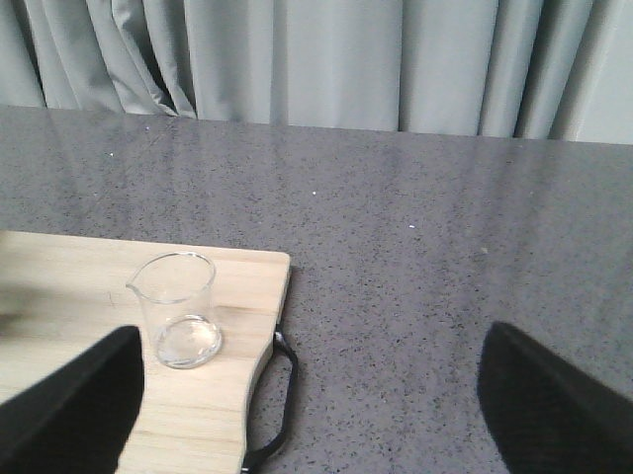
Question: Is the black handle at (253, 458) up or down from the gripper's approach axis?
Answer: down

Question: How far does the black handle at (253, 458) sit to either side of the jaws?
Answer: left 3.5 centimeters

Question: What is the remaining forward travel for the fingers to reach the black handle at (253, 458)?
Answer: 10.7 centimeters

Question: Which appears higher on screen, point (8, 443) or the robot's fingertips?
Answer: the robot's fingertips

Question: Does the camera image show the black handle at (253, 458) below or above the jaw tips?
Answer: below

